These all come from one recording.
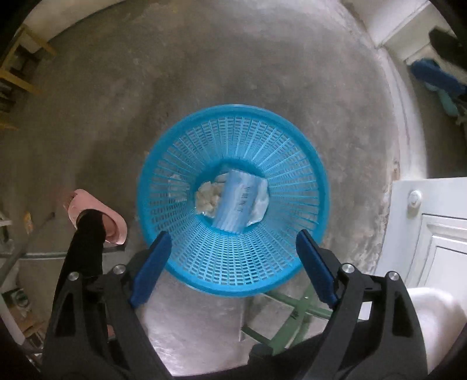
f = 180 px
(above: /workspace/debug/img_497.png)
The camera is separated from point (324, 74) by 455 mm.
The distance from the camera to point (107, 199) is 423 mm.
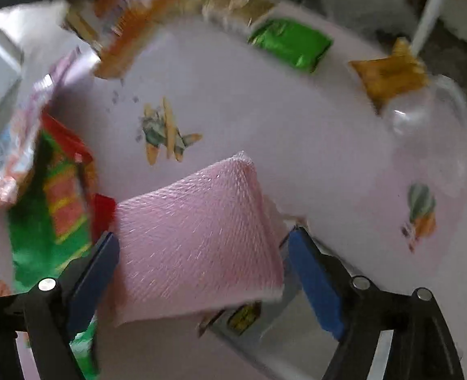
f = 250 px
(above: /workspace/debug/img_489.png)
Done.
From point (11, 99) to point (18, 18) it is 1705 mm.
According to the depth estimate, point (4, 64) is 1026 mm from the camera.
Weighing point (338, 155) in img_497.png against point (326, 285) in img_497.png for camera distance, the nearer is point (326, 285) in img_497.png.
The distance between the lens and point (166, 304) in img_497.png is 419 mm.
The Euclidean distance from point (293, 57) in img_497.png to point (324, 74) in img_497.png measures 116 mm.
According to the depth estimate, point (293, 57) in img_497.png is 452 mm from the camera.
